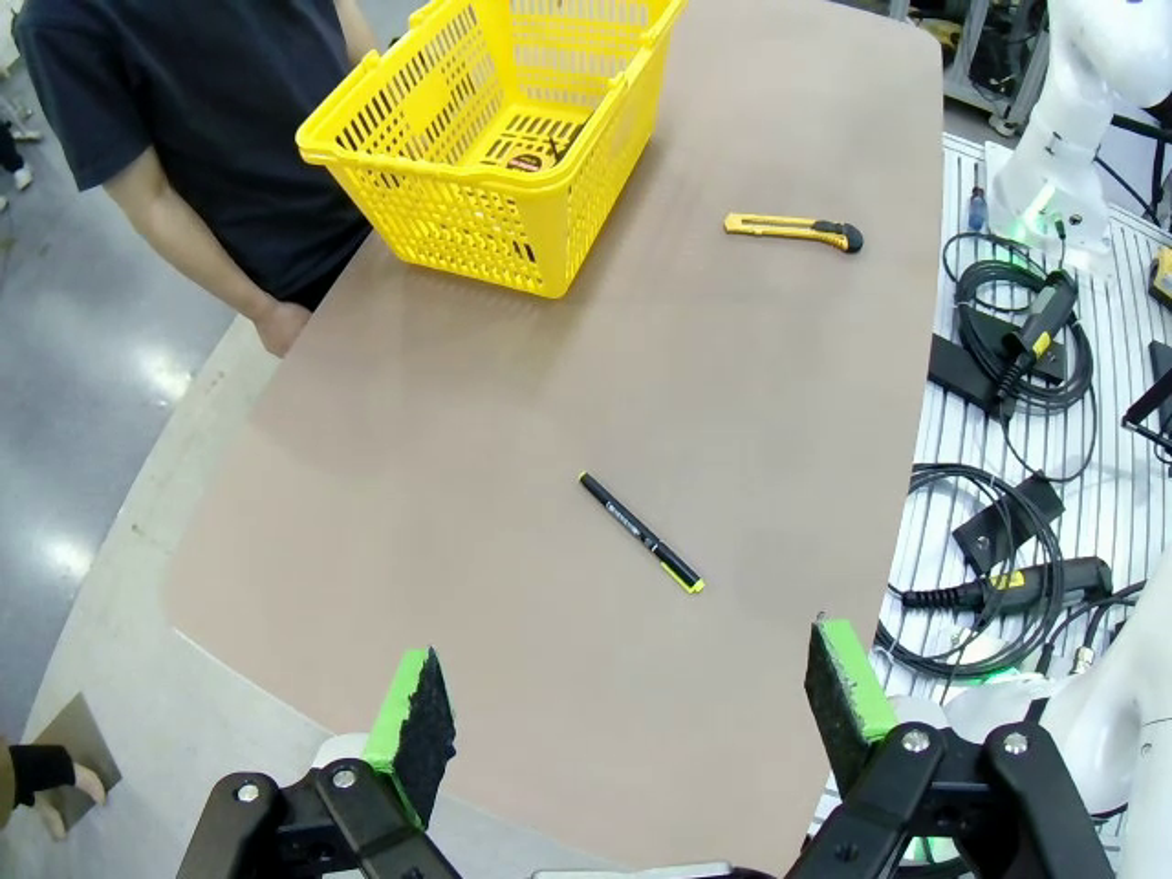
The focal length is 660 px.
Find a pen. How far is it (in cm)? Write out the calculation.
Pixel: (689, 581)
Edge pixels: (581, 472), (699, 590)
Apparent span = sqrt((699 - 581)^2 + (590 - 472)^2) = 167 px
Physical span: about 13.4 cm
Distance = focal length * physical span / apparent span = 660 * 13.4 / 167 = 53.0 cm
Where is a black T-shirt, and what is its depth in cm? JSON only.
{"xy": [209, 81], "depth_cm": 56.7}
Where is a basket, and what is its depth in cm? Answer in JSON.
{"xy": [486, 145], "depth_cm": 72.4}
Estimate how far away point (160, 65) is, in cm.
51.4
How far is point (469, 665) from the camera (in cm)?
48.4
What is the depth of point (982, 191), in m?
0.834
